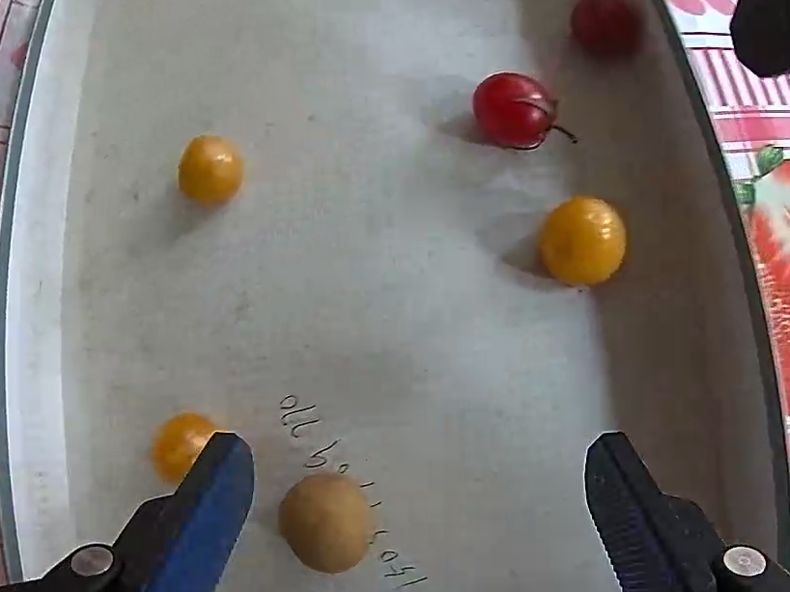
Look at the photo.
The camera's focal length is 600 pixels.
How far would I have to move to get from the yellow fruit at x=581, y=234 to the white tray at x=313, y=3 in a straight line?
Answer: 13.0 centimetres.
Guess how far the red tomato at x=607, y=25 is from the lens.
Answer: 17.3 centimetres.
gripper aperture needed for the yellow fruit at x=581, y=234?
Answer: 2.3 centimetres.
Work out whether the yellow fruit at x=581, y=234 or the white tray at x=313, y=3 is the more distant one.
Answer: The white tray.
